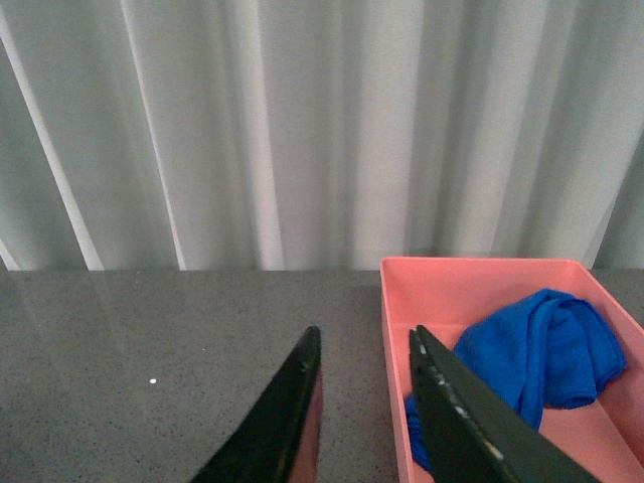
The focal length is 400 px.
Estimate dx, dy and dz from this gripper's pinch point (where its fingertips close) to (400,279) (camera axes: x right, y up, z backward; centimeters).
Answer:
(9.5, -2.0, -42.4)

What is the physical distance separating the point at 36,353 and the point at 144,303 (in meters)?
0.146

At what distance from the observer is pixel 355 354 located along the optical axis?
505 mm

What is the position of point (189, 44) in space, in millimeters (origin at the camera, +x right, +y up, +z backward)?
(-174, 265, -521)

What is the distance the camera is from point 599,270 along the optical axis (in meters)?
0.661

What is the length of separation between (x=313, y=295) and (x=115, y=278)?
340 mm

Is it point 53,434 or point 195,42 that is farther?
point 195,42

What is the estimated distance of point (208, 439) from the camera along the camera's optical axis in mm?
403

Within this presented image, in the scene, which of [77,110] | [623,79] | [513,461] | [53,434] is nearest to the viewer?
[513,461]

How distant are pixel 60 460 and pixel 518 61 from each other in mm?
670

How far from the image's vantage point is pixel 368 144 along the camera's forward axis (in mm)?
573

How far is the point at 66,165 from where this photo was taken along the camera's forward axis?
0.589 metres

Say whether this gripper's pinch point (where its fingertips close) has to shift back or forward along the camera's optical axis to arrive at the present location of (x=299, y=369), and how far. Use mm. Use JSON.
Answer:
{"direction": "back", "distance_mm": 20}

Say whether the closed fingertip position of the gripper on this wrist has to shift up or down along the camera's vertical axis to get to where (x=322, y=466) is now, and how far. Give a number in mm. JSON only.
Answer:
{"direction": "down", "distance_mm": 185}

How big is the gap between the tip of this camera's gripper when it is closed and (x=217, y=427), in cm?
37.5

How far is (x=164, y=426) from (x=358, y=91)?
1.541 feet

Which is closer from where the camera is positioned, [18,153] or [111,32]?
[111,32]

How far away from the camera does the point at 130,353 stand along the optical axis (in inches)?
20.17

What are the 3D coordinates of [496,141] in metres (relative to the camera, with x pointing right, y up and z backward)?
(0.239, 0.144, -0.547)

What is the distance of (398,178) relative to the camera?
594mm

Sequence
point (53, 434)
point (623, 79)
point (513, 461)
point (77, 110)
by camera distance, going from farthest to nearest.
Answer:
point (77, 110)
point (623, 79)
point (53, 434)
point (513, 461)

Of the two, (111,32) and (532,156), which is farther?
(532,156)

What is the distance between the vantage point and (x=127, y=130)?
604 mm

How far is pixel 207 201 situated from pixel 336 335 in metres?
0.297

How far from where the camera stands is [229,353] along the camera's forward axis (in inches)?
20.10

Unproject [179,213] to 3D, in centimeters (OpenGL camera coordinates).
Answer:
(-22.4, 5.1, -62.8)

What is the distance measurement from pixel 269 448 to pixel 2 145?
73.8cm
